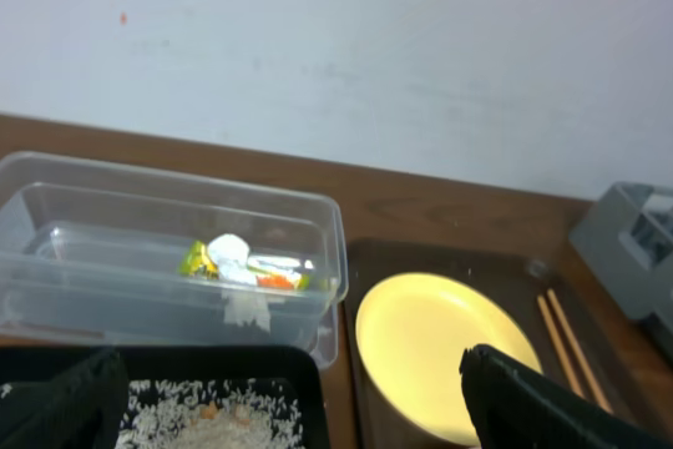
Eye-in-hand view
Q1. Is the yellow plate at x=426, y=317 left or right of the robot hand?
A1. It's right for the yellow plate at x=426, y=317.

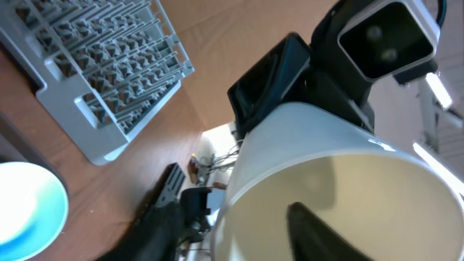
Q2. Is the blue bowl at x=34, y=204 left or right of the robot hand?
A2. It's left for the blue bowl at x=34, y=204.

